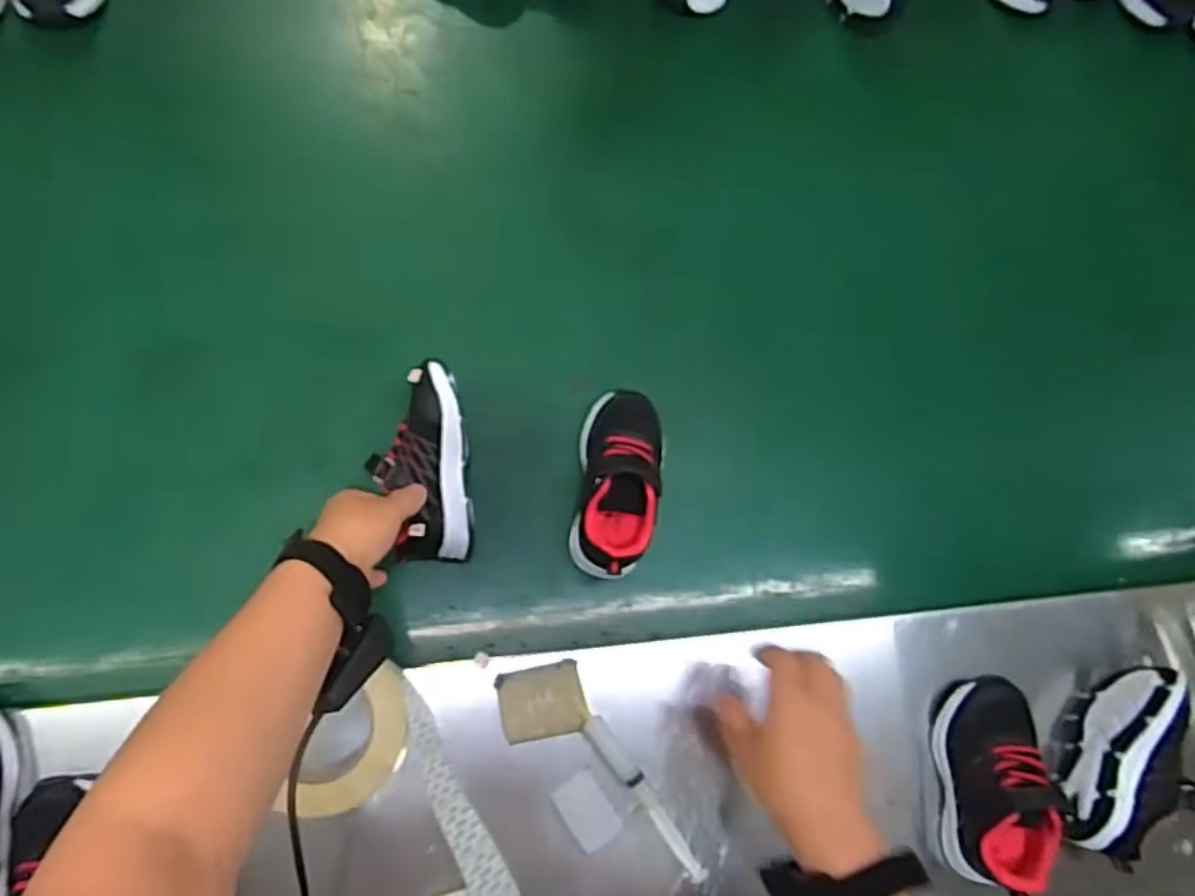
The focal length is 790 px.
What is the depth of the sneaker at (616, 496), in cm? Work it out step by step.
Opposite edges: (627, 389), (607, 580)
True span across the view ≈ 15.3 cm
Apparent span = √((627 − 607)² + (580 − 389)²) = 192 px
Distance from the camera = focal length × true span ÷ apparent span = 790 × 15.3 ÷ 192 = 63.0 cm
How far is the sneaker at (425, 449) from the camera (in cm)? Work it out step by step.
Opposite edges: (425, 360), (442, 561)
True span across the view ≈ 15.9 cm
Apparent span = √((442 − 425)² + (561 − 360)²) = 202 px
Distance from the camera = focal length × true span ÷ apparent span = 790 × 15.9 ÷ 202 = 62.2 cm
